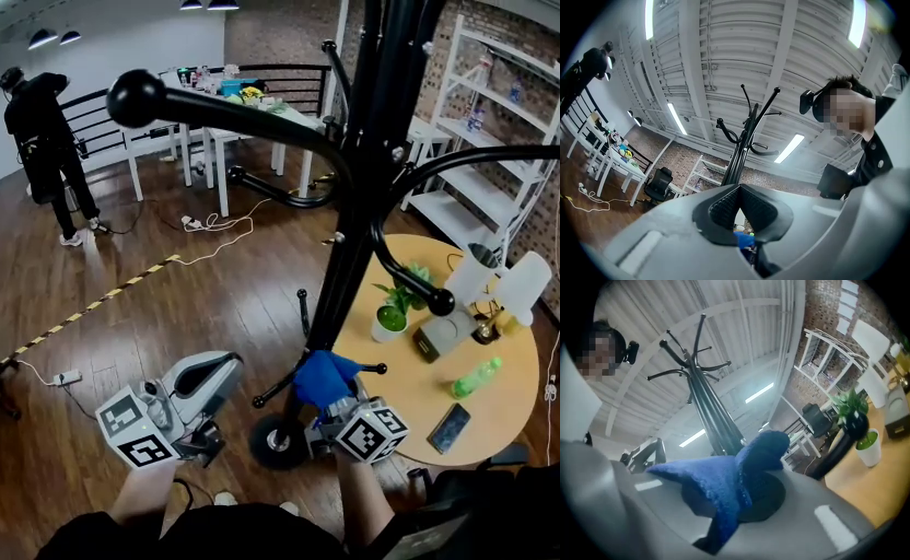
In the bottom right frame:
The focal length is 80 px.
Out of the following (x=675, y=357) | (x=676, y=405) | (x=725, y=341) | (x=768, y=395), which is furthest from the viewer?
(x=768, y=395)

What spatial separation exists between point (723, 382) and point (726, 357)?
2.150ft

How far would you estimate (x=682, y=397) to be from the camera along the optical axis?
1.942m

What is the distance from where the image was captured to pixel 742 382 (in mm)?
2737

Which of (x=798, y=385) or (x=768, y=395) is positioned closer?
(x=798, y=385)

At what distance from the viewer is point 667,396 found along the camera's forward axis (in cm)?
163.2

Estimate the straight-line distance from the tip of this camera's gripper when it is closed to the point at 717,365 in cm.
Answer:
28.8

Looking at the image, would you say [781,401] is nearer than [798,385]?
No

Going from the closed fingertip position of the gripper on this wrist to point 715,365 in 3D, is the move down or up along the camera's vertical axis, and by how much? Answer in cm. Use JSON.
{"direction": "up", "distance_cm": 132.6}

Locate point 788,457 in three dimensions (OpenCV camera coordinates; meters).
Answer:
(1.969, 1.516, 2.682)

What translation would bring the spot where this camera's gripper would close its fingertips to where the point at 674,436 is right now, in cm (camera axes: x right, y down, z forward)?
(-253.5, 73.8, 275.4)

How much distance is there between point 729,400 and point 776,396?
2807 millimetres

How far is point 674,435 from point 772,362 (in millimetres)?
4349

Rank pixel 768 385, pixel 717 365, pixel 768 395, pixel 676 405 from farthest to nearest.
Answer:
1. pixel 768 395
2. pixel 768 385
3. pixel 676 405
4. pixel 717 365

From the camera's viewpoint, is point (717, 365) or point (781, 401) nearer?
point (717, 365)

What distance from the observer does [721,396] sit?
2743 millimetres

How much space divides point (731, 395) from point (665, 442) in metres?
3.298

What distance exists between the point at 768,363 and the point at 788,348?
38.35 inches

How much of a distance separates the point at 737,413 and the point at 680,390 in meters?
2.625

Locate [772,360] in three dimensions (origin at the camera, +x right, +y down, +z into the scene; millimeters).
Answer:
(1096, -1736, 2090)

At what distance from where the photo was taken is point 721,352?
1.574m

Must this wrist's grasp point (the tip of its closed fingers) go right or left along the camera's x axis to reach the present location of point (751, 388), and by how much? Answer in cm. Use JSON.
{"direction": "right", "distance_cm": 62.4}

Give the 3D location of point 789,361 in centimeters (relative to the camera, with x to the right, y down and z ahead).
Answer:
(185.0, -197.9, 228.1)

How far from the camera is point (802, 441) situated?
318.0 cm

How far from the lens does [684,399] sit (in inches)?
79.21

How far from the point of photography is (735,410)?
3965mm

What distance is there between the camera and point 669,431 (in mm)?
2074
